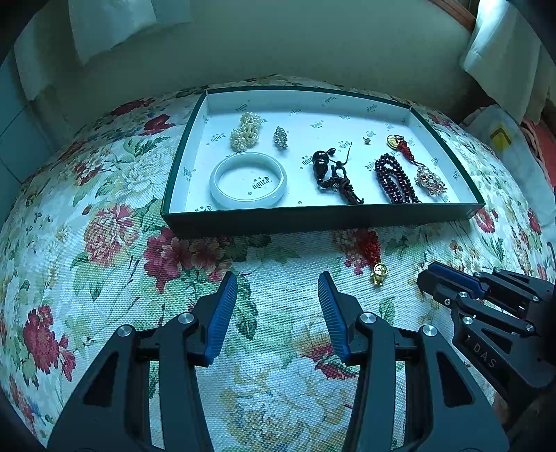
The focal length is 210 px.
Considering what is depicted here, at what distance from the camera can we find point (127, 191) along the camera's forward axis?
18.3 cm

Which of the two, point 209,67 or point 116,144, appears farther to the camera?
point 209,67

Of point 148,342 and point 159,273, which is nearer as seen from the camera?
point 148,342

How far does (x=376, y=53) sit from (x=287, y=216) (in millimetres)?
554

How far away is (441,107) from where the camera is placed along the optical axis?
503 mm

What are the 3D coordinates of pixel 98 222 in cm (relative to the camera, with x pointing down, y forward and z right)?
(-0.2, 15.9, -17.9)

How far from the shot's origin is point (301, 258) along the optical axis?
15.7 cm

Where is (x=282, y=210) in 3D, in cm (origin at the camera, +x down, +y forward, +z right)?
(-0.9, 13.6, 0.3)

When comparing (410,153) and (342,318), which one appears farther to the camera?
(410,153)

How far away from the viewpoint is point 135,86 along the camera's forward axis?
1.105 ft

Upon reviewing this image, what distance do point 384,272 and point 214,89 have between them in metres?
0.29

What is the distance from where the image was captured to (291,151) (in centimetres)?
21.9

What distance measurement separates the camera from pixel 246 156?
200 millimetres

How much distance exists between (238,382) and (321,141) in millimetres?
246

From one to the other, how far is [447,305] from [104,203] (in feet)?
1.06

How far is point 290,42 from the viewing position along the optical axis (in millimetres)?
353

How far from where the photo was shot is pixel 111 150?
222 millimetres

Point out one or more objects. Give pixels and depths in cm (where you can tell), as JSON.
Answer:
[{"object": "floral cloth", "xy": [104, 243], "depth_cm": 15.0}, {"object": "white bangle", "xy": [248, 181]}, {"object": "shallow green tray", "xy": [312, 217], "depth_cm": 14.8}, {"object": "red tassel", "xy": [378, 269], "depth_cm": 14.7}, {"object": "dark corded pendant", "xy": [326, 170], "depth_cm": 19.5}]
